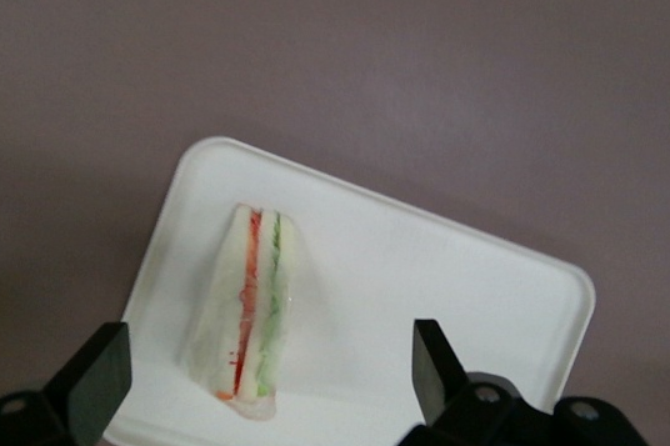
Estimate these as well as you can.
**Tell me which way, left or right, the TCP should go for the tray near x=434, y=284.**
right

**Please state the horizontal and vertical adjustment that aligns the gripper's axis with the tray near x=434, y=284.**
right: 9.7 cm / down: 9.3 cm

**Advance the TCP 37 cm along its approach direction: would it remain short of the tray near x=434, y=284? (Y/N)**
N

